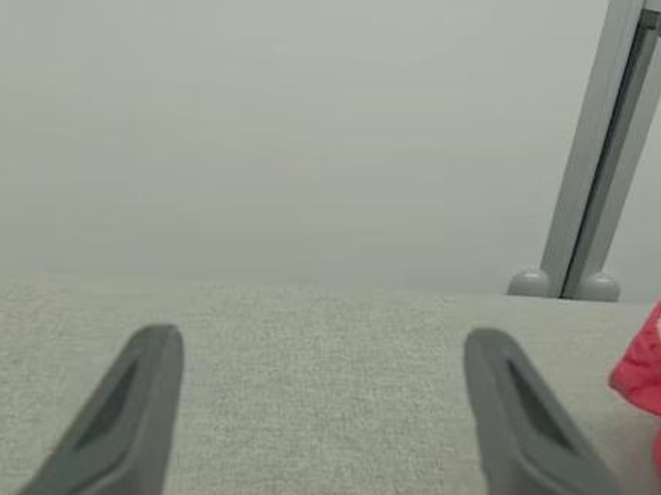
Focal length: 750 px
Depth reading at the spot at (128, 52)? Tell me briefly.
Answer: About 64.0cm.
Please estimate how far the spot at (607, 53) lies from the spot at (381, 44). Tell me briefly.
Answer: About 19.4cm apart.
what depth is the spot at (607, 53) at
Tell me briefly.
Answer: Depth: 64.5cm.
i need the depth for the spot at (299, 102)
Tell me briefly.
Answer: 65.9cm or so.
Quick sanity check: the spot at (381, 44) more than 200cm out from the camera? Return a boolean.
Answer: false
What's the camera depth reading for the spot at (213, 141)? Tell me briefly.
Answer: Somewhere near 67.4cm.
